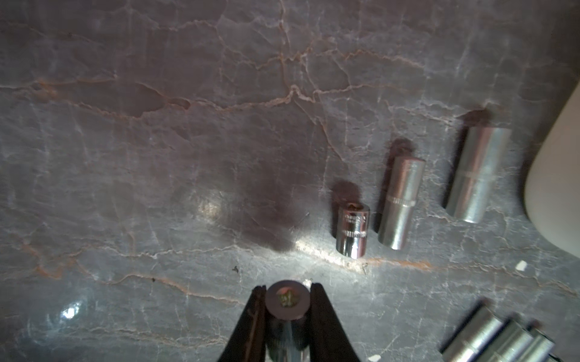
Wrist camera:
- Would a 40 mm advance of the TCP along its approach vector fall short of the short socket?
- no
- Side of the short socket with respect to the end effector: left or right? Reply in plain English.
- From what I can see, right.
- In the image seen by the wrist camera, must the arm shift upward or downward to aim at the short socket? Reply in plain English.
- Shift up, then it points at the short socket.
